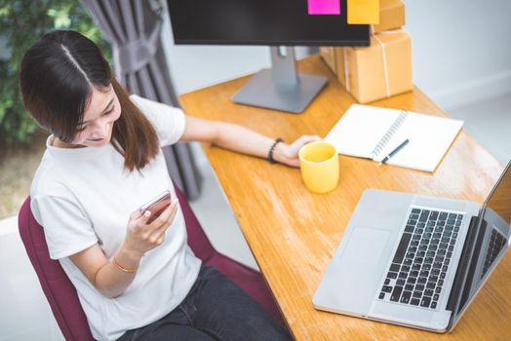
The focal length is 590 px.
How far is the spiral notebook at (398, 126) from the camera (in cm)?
150.3
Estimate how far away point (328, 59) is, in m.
1.822
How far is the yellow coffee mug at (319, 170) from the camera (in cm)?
138.7
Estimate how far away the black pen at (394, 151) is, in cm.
145.0
